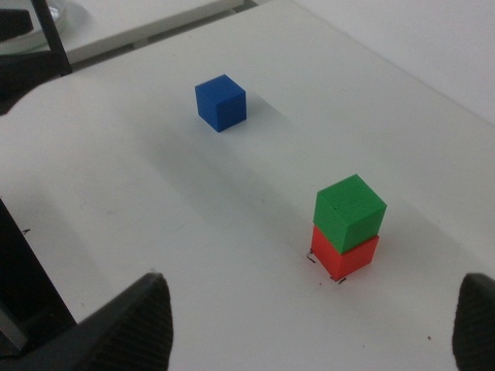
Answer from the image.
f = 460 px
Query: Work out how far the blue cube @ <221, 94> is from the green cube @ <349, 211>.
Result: 11 in.
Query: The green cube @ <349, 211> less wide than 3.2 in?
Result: Yes.
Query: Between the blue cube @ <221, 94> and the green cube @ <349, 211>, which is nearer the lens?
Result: The green cube.
